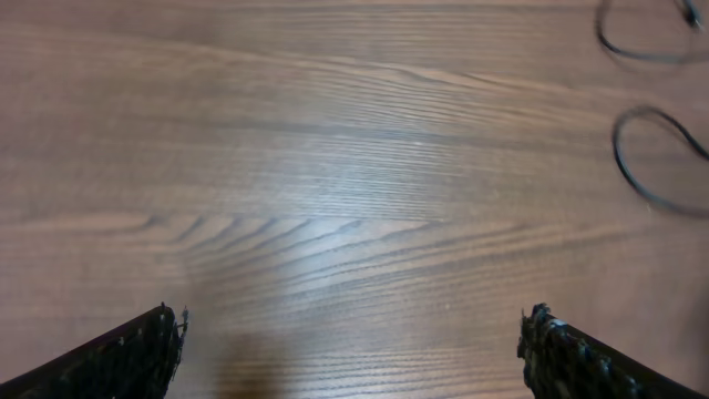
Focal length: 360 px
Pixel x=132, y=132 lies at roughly 31.4 cm from the camera.
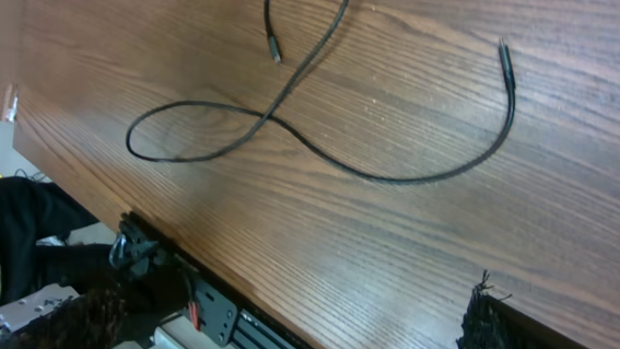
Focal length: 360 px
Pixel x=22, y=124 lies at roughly 70.0 cm from the camera.
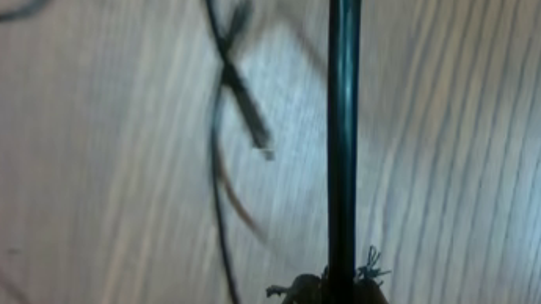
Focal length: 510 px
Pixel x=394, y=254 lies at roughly 31.5 cm from the camera.
